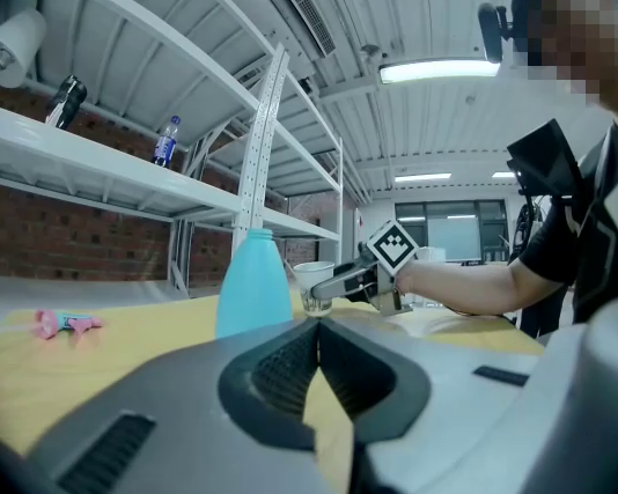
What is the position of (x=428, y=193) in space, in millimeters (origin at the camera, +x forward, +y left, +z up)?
(4380, -3565, 1554)

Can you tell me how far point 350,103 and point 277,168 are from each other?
1.785 metres

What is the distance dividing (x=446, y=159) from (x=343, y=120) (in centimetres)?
219.7

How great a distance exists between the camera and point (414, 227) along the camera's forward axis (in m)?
4.708

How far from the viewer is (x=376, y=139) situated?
2.613m

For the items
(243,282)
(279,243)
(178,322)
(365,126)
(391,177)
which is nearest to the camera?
(243,282)

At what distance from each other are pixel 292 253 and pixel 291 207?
53.9 centimetres

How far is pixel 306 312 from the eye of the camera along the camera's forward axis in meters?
0.318

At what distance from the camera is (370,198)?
16.612 ft

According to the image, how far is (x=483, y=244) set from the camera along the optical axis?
340.5 cm

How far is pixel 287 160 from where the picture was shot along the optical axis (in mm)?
1011

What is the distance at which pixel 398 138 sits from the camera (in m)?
2.474

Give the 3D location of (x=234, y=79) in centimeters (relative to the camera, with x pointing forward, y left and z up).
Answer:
(43.8, 27.7, 58.5)

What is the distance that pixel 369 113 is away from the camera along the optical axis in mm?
2035

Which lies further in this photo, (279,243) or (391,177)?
(391,177)

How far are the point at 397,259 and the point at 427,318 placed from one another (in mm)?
159

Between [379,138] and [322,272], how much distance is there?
3.208 meters

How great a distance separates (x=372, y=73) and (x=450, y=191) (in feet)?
14.367

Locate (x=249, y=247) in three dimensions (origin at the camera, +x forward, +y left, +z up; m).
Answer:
(0.165, 0.057, 0.000)

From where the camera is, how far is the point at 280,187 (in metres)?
1.505

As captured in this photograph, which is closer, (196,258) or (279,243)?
(196,258)

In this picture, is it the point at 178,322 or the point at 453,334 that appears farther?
the point at 178,322

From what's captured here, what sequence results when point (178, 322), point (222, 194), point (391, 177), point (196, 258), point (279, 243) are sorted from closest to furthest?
point (178, 322)
point (222, 194)
point (196, 258)
point (279, 243)
point (391, 177)
